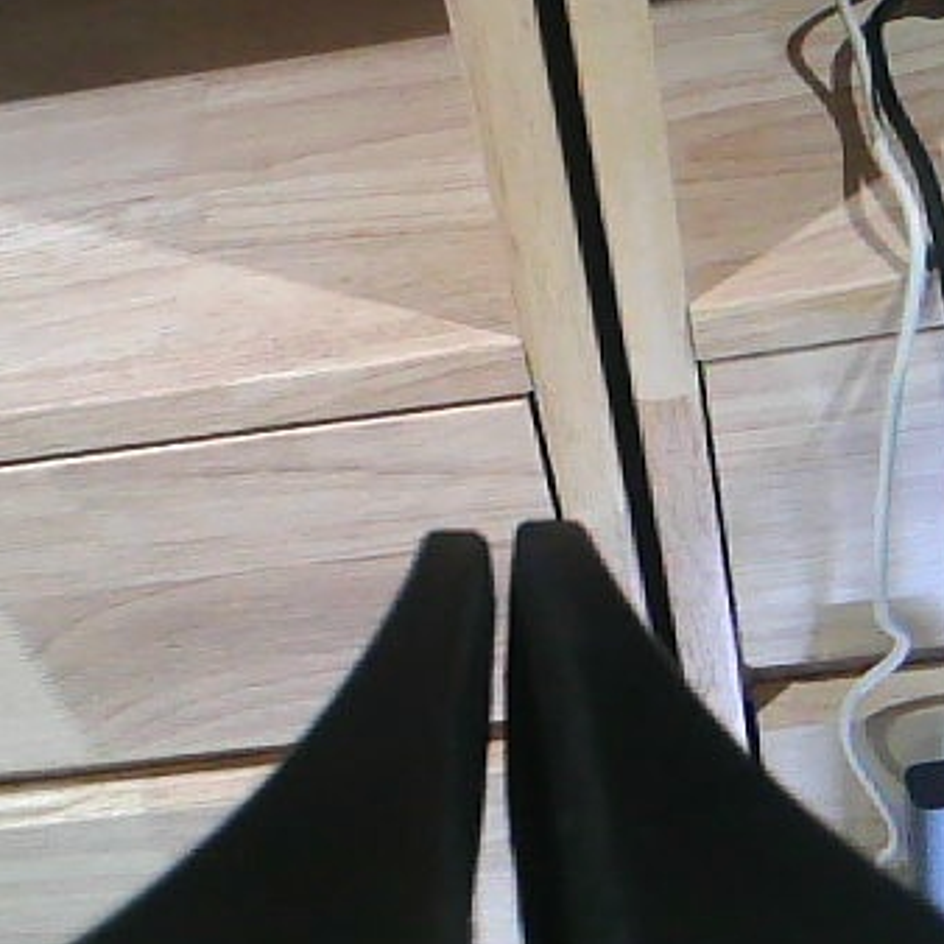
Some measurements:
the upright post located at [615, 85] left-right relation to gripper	right
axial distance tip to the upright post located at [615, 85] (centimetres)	20.0
